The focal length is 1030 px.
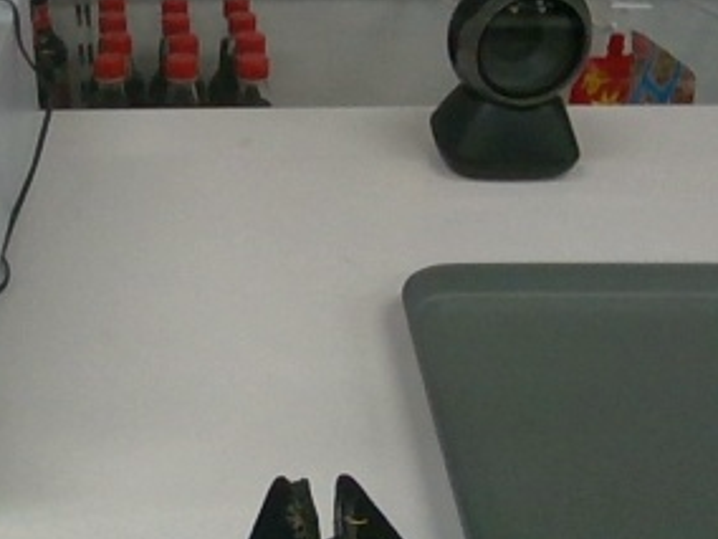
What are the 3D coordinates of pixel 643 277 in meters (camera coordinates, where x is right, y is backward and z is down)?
(0.156, -0.593, 0.004)

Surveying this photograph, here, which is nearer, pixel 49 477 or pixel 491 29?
pixel 49 477

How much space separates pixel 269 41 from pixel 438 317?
2.490ft

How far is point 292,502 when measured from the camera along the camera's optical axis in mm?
93

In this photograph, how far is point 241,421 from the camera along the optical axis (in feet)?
1.567

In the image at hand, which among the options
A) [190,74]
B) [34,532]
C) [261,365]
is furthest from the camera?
[190,74]

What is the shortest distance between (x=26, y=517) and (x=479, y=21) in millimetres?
431

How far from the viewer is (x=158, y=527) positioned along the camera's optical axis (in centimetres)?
41.5

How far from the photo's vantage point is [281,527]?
0.288 feet

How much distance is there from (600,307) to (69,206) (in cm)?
33.0

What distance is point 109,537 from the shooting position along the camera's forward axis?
406 millimetres

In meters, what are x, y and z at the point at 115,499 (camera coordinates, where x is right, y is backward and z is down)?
(-0.104, -0.425, 0.099)

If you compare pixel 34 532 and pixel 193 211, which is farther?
pixel 193 211

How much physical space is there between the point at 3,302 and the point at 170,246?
0.109 metres

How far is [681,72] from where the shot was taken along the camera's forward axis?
1.062 meters

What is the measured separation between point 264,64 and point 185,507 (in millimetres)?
624

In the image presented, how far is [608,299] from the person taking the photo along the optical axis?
583mm

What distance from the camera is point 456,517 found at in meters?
0.436

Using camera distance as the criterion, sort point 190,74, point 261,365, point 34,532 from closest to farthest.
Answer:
point 34,532 → point 261,365 → point 190,74

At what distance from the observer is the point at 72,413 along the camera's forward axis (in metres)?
0.470

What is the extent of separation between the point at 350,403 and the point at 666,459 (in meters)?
0.144

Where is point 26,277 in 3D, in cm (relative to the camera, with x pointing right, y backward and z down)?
(-19.1, -56.8, 0.4)

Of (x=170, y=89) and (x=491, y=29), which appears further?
(x=170, y=89)
